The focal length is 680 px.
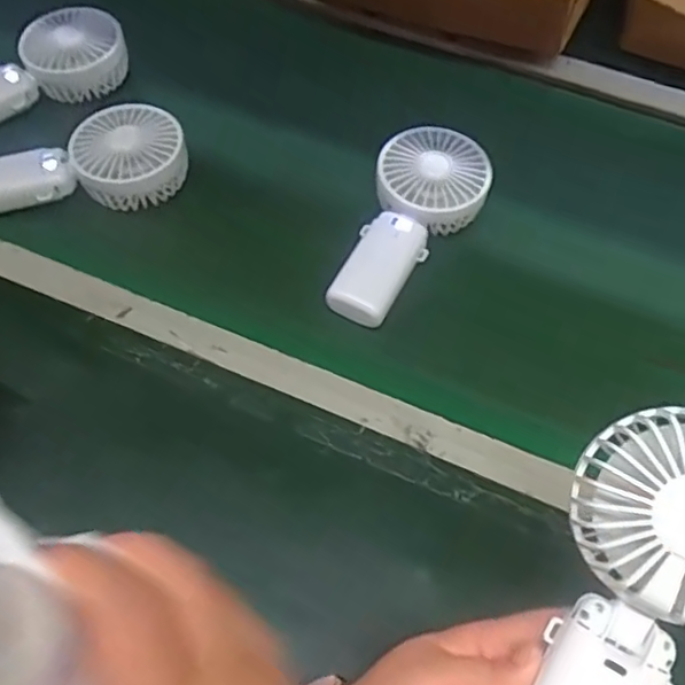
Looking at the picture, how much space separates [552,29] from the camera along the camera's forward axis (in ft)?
2.13

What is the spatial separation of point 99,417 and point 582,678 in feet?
0.96

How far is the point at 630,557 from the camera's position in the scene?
27.5 cm

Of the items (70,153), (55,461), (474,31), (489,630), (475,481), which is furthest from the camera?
(474,31)

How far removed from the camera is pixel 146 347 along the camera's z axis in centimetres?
48.1

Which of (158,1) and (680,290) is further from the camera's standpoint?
(158,1)

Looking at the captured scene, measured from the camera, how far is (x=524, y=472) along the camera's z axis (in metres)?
0.44

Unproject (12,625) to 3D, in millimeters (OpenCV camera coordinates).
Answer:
(-81, 69, 164)

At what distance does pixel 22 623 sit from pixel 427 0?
0.70 meters

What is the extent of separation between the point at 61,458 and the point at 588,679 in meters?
0.30

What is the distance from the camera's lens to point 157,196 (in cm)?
54.0

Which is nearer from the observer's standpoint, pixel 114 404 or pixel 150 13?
pixel 114 404

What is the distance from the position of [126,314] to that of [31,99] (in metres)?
0.25

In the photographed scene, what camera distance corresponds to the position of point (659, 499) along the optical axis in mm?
273

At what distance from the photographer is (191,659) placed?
0.18m

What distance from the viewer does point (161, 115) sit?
550 mm

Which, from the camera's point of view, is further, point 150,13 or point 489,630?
point 150,13

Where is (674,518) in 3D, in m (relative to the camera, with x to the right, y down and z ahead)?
(0.131, 0.069, 0.270)

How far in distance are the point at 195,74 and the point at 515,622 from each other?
60.5 centimetres

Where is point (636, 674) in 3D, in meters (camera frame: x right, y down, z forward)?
(0.118, 0.133, 0.273)

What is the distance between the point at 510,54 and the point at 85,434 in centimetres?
54.5

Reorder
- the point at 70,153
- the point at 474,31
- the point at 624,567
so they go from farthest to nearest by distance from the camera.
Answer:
the point at 474,31 > the point at 70,153 > the point at 624,567

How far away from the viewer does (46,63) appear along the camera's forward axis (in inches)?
23.70
